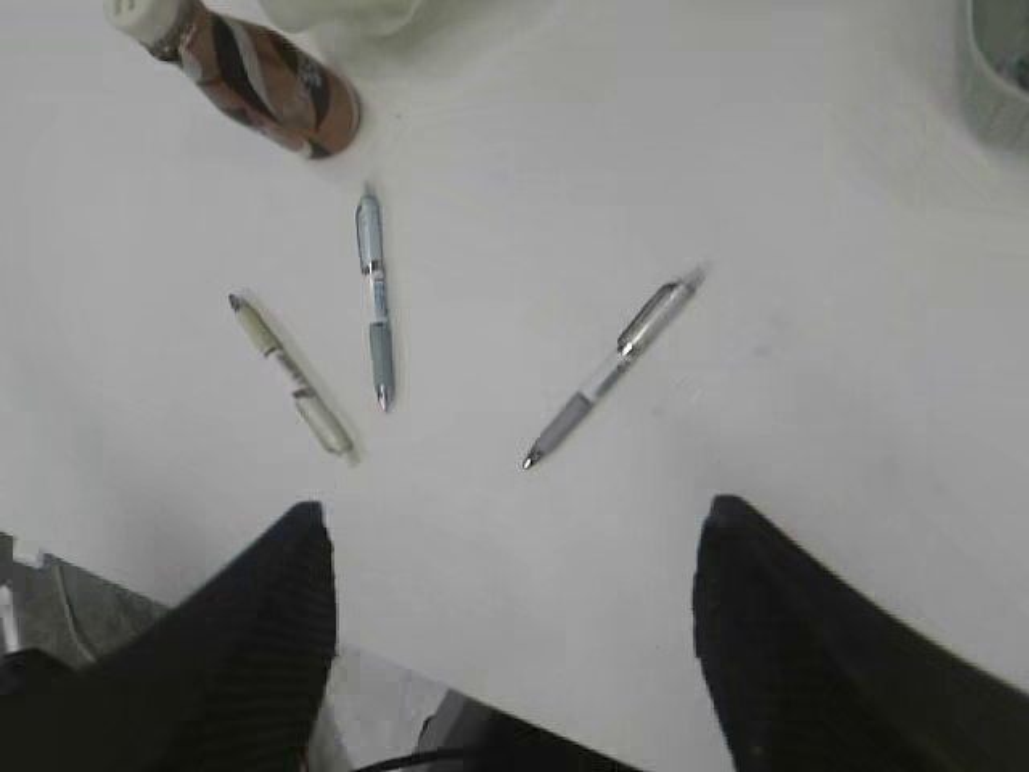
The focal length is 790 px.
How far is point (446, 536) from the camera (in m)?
0.469
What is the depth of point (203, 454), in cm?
53.8
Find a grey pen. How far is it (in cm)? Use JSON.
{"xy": [672, 296], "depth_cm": 43.1}
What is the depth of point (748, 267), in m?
0.421
